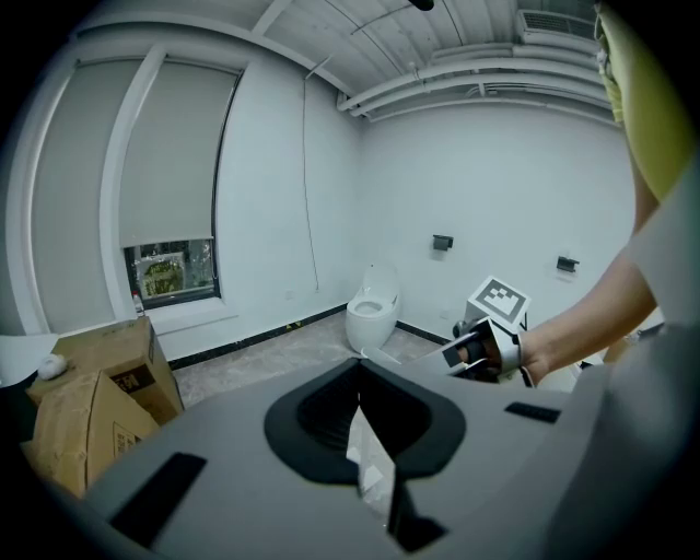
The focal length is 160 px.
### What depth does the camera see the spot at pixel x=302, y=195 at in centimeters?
142 cm

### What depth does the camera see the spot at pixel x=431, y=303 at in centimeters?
161 cm

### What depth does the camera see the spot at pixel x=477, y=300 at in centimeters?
17 cm

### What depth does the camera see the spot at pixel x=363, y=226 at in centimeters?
197 cm

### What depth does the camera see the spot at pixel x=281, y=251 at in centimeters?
140 cm

